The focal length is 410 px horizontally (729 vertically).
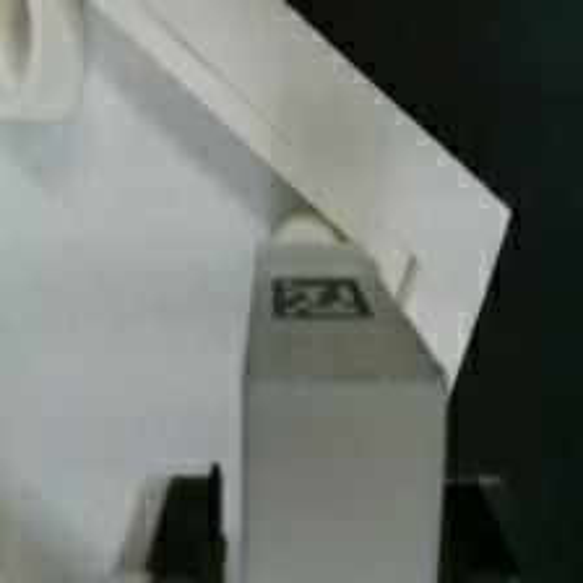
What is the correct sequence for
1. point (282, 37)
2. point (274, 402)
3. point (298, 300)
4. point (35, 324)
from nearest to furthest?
point (274, 402), point (298, 300), point (282, 37), point (35, 324)

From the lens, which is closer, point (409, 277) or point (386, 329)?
point (386, 329)

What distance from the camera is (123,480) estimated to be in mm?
180

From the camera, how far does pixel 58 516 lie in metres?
0.18

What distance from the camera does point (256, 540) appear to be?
65 mm

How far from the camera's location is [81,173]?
16.6cm

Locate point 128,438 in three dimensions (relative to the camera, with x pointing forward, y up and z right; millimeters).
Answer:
(177, -37, -72)

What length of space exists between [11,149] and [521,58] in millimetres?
198

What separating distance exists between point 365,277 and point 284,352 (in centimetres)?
3.6

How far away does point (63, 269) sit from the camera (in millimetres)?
171

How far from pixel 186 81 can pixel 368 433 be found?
0.10 m

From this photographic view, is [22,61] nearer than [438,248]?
No

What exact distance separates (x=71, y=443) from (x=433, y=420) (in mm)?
170

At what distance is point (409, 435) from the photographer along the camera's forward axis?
61 mm

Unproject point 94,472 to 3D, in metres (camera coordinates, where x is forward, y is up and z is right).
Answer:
(0.180, -0.046, -0.088)

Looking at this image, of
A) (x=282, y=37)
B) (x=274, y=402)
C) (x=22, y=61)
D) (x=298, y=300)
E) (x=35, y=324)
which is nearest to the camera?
(x=274, y=402)

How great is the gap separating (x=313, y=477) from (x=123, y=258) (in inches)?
5.14

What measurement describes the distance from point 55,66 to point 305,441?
129mm

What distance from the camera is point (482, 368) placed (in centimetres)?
16.1

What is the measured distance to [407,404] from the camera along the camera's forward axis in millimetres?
61

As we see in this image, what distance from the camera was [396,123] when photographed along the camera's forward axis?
0.417 feet

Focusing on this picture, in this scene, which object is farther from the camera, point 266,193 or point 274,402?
point 266,193

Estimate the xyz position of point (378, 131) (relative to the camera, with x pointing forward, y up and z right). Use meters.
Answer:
(0.128, 0.027, 0.026)
